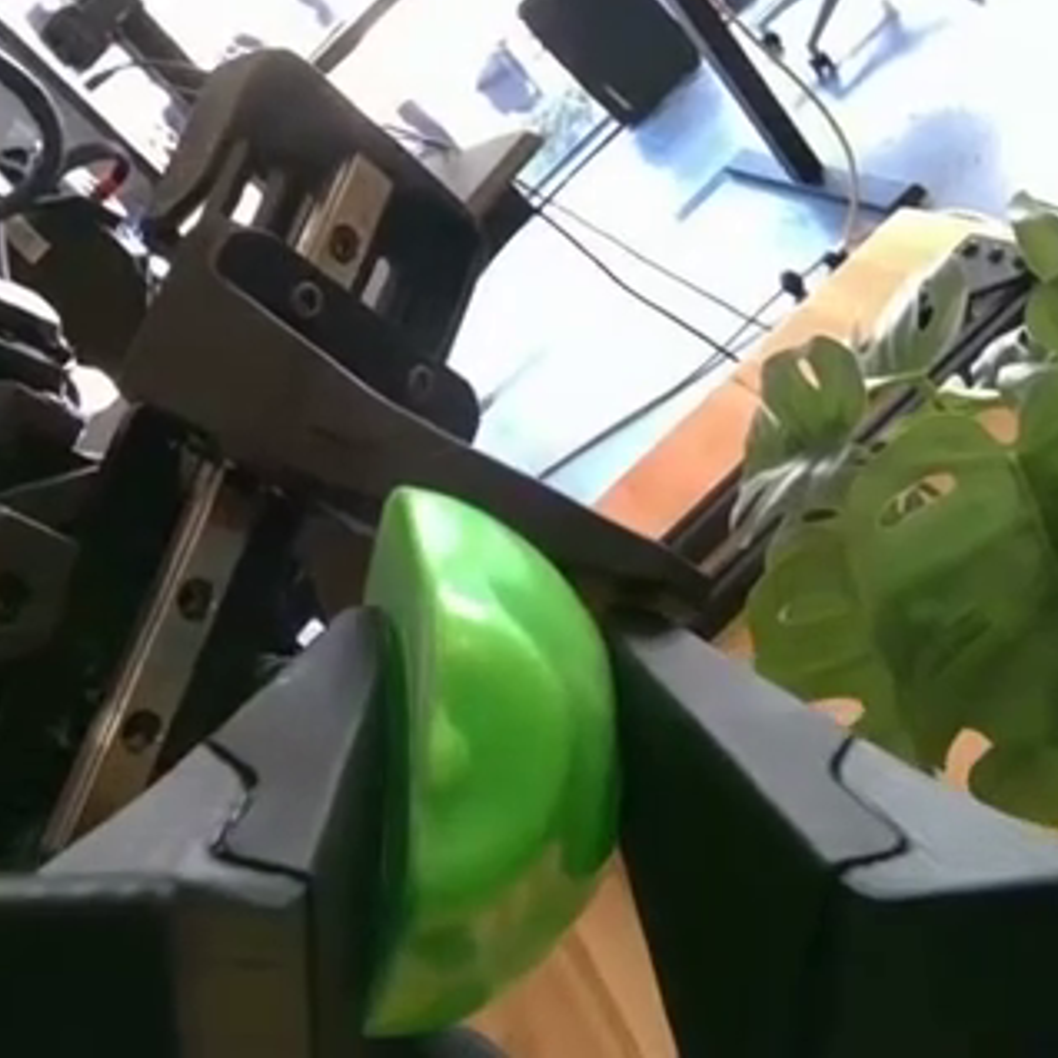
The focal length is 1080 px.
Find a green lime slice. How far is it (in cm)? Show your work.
Position in the image: (504, 763)
Opposite edges: (390, 763), (613, 763)
Size in pixels = 613 - 390 = 223 px
Real size: about 1.8 cm
Distance from the camera = focal length * real size / size in pixels = 1080 * 1.8 / 223 = 8.7 cm
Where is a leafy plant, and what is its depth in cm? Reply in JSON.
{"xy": [1043, 553], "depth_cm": 25.0}
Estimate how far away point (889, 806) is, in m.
0.065
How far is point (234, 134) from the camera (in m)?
0.160
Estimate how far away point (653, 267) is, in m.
2.806
